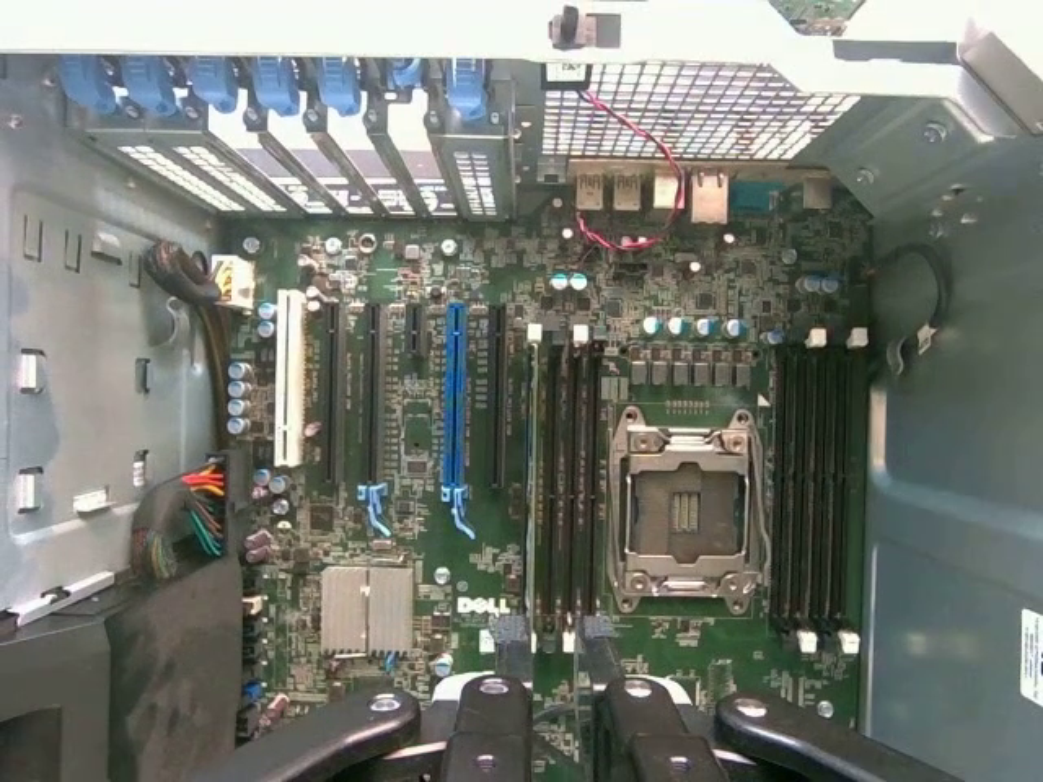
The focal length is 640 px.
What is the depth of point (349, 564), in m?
0.327
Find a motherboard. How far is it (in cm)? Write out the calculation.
Location: (519, 419)
Endpoints: (255, 460), (863, 454)
Size in the image = √((863 − 255)² + (460 − 454)²) = 608 px
Actual size ≈ 30.8 cm
Depth = focal length × actual size / size in the image = 640 × 30.8 / 608 = 32.4 cm
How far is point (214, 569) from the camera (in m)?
0.279
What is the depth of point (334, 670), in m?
0.324
